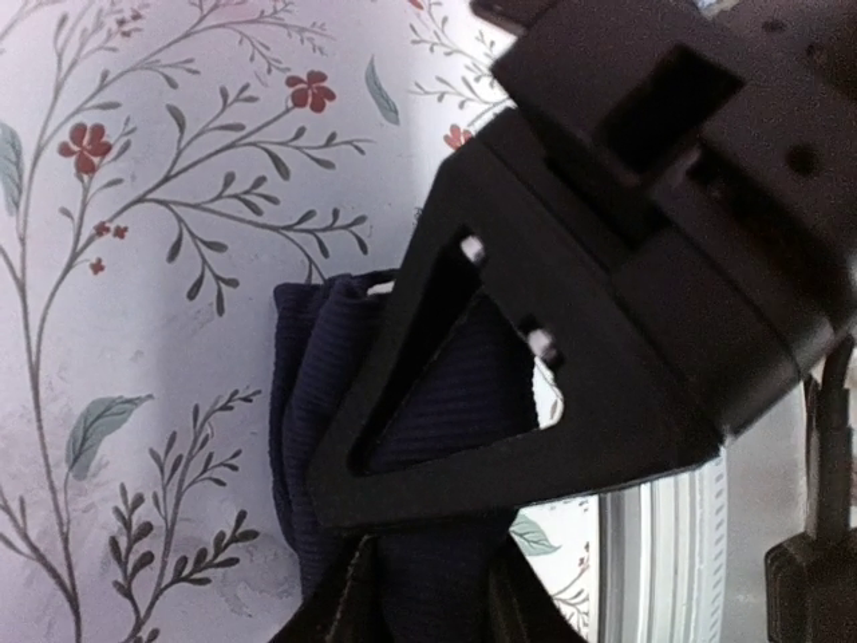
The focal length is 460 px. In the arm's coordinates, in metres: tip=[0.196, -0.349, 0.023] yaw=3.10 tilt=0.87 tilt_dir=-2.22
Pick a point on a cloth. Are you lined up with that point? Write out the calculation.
Cloth: at (472, 401)
Going straight down, the gripper lands at: (426, 546)
Error right in the picture ≈ -0.003 m
Error up in the picture ≈ 0.033 m
Picture right, in the arm's axes = (cos(yaw), sin(yaw)) = (cos(3.10), sin(3.10)) = (-0.999, 0.042)
Picture up, in the arm's axes = (-sin(yaw), cos(yaw)) = (-0.042, -0.999)
Move = error right * picture right + error up * picture up = -0.003 * (-0.999, 0.042) + 0.033 * (-0.042, -0.999) = (0.002, -0.033) m
Target = tip + move = (0.196, -0.349) + (0.002, -0.033) = (0.198, -0.382) m
Distance to move = sqrt(0.002^2 + (-0.033)^2) = 0.033 m
Lined up (within 0.02 m)? 0.033 >= 0.02, so no
